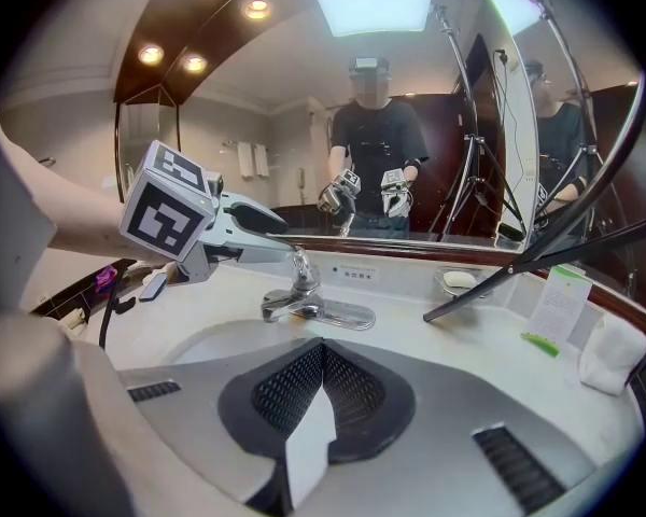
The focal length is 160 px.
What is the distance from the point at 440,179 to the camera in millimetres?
1143

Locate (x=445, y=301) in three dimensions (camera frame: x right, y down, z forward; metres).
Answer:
(0.266, 0.094, 0.300)

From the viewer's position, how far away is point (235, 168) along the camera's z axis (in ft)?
4.515

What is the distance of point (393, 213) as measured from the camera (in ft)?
1.770

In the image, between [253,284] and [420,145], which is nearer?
[253,284]

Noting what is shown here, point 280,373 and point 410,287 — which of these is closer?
point 280,373

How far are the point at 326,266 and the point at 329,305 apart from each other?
0.097 metres

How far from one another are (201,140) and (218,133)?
19.6cm

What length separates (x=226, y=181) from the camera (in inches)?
52.26

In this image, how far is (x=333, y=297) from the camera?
15.11 inches

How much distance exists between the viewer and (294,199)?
1.954 metres

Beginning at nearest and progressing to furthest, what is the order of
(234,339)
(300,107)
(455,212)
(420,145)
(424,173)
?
1. (234,339)
2. (455,212)
3. (420,145)
4. (424,173)
5. (300,107)

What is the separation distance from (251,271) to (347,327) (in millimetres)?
402

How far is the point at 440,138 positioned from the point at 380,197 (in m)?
0.987

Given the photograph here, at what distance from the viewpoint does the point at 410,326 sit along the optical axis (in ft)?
0.894

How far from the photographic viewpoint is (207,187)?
12.6 centimetres

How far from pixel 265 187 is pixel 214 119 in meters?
0.911

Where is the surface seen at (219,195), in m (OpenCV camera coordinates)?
(-0.116, -0.070, 0.157)

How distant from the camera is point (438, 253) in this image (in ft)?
0.906

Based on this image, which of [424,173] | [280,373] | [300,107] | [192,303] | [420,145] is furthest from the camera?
[300,107]

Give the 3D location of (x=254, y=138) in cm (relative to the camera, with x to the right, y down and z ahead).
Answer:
(-76.8, -133.8, 148.9)

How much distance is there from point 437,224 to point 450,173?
893 mm

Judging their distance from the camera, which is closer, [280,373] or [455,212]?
[280,373]
